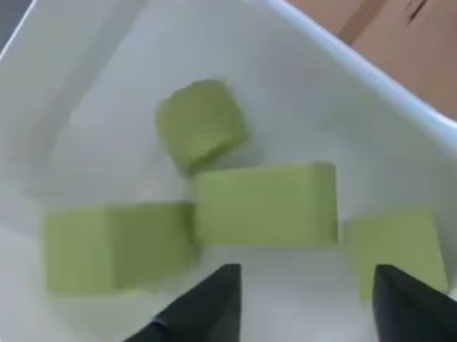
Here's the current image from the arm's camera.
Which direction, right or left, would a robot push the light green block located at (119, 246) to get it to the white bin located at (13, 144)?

left

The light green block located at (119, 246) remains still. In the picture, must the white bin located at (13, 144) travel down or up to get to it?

down

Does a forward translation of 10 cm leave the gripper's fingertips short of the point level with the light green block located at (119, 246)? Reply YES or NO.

NO

